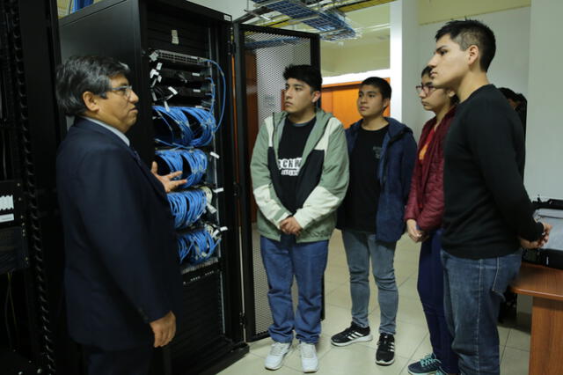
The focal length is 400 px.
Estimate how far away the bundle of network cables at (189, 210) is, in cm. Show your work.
Endpoints: (169, 204), (210, 196)
Actual size ≈ 20.6 cm
Size in pixels = √((210 − 169)² + (204 − 196)²) = 42 px
Depth = focal length × actual size ÷ size in pixels = 400 × 20.6 ÷ 42 = 196.2 cm
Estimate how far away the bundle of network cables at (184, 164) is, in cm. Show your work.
Endpoints: (155, 160), (208, 160)
Actual size ≈ 26.2 cm
Size in pixels = 208 − 155 = 53 px
Depth = focal length × actual size ÷ size in pixels = 400 × 26.2 ÷ 53 = 197.7 cm
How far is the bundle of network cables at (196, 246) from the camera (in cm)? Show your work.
Endpoints: (177, 239), (220, 239)
Actual size ≈ 22.1 cm
Size in pixels = 220 − 177 = 43 px
Depth = focal length × actual size ÷ size in pixels = 400 × 22.1 ÷ 43 = 205.6 cm
